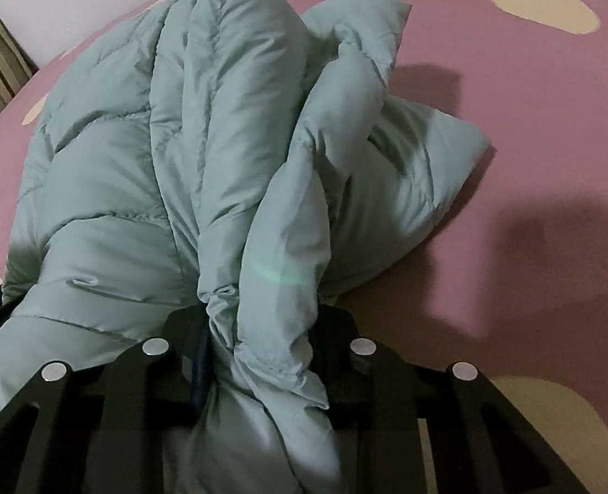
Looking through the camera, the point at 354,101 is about 9cm away.
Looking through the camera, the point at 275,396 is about 8cm away.
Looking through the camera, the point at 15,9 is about 44cm away.
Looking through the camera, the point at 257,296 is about 8cm away.
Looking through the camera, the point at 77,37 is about 55cm away.
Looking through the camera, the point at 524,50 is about 15cm away.
